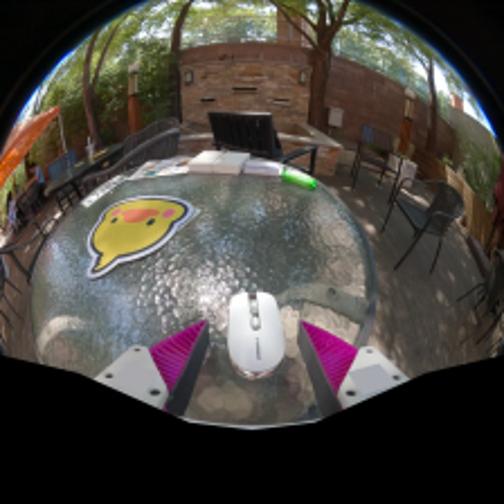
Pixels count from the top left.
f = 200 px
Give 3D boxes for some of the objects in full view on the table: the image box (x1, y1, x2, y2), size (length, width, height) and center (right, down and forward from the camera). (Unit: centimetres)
1. white computer mouse: [227, 292, 286, 378], [9.4, 5.6, 2.5], [0.3, 8.6, 19.4] cm

